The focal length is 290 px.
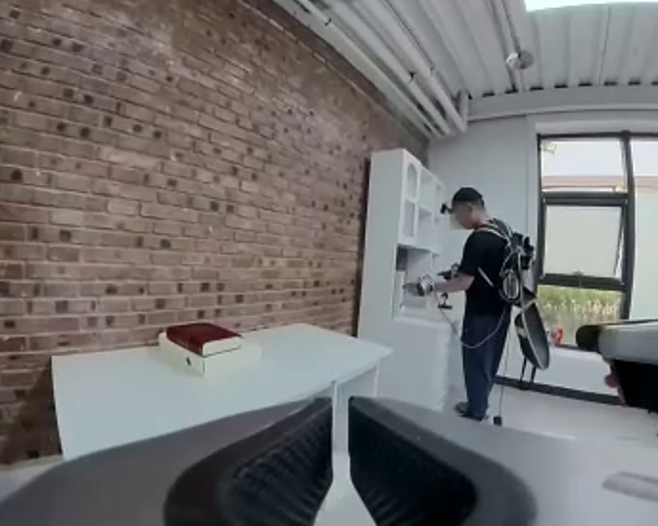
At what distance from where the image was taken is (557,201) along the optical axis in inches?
100.46

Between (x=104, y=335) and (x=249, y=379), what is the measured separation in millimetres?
580

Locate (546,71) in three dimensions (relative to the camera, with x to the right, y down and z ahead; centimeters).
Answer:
(200.4, -181.4, 197.1)

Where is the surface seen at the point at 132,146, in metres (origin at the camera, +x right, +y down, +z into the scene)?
(-0.738, -0.432, 0.934)

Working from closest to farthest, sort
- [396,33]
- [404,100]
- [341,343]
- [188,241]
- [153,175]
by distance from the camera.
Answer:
[153,175]
[188,241]
[341,343]
[396,33]
[404,100]

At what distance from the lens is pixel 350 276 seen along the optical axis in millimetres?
2070

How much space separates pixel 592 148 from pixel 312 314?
132.04 inches

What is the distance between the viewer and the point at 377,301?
1973 millimetres

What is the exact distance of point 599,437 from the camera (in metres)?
1.45

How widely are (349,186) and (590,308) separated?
2847mm

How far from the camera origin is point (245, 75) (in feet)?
4.14

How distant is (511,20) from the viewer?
56.51 inches

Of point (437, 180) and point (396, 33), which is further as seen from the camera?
point (437, 180)

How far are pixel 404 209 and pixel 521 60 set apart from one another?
52.87 inches

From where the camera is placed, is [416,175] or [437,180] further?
[437,180]

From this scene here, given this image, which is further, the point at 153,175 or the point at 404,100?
the point at 404,100

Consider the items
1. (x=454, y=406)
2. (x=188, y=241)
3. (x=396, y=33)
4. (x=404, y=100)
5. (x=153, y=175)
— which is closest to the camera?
(x=153, y=175)

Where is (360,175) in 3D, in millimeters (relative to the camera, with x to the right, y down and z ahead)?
(230, -656, 2074)

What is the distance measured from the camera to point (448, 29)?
70.18 inches

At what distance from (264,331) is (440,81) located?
2.79 meters

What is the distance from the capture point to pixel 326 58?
1.68 meters

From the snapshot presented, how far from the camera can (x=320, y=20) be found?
1.42 meters

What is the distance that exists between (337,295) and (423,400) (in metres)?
0.92
